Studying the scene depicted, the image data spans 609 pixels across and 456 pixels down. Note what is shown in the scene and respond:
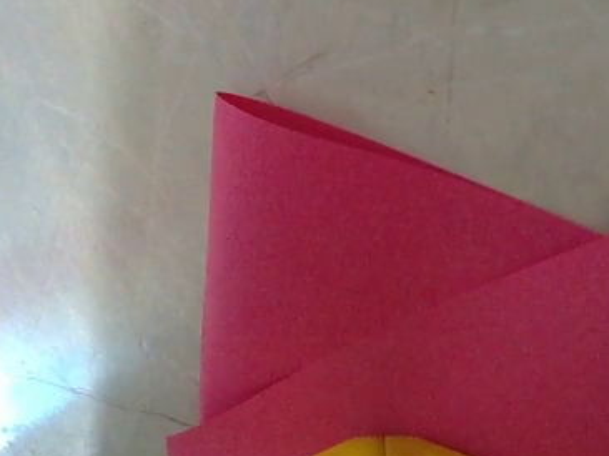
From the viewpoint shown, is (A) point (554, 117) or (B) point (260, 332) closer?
(A) point (554, 117)

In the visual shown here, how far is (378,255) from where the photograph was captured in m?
0.076

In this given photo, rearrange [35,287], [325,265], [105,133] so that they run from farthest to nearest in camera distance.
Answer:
[35,287] > [105,133] > [325,265]

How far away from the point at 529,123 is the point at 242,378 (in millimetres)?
58

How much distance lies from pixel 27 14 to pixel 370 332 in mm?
74

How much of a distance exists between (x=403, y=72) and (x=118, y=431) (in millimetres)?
104

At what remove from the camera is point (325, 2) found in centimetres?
7.2

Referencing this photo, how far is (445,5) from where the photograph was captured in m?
0.064

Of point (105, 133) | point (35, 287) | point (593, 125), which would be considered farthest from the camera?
point (35, 287)

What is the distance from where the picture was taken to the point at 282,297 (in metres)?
0.088

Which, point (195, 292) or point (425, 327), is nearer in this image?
point (425, 327)

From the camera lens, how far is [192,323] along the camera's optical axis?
4.31 inches

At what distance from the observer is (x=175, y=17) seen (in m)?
0.087

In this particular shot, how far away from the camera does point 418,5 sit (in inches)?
2.58

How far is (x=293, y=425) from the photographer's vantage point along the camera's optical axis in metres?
0.094

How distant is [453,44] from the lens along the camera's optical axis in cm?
6.5

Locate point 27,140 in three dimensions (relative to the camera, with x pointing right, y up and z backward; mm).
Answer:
(-48, 15, -120)

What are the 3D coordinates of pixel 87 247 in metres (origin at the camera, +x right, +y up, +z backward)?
(-0.038, -0.003, -0.121)

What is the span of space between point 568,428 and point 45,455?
0.459 ft

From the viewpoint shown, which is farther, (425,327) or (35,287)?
(35,287)

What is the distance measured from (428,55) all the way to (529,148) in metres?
0.014

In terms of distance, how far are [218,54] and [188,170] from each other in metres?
0.019

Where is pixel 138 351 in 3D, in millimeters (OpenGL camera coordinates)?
(-30, -23, -123)
